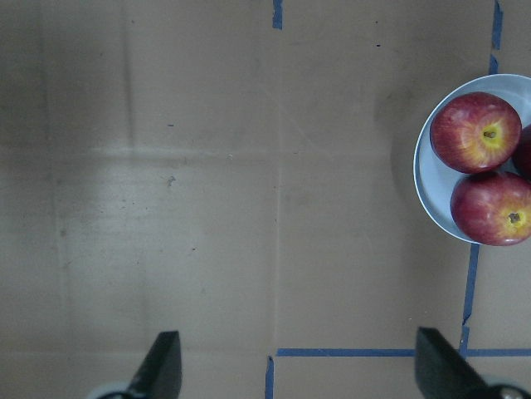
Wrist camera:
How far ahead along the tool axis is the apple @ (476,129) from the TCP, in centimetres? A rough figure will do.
Around 21 cm.
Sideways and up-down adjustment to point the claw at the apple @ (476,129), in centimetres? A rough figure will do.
Right 18 cm, up 10 cm.
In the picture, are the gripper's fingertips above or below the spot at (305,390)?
Above.
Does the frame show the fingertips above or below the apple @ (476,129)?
Below.
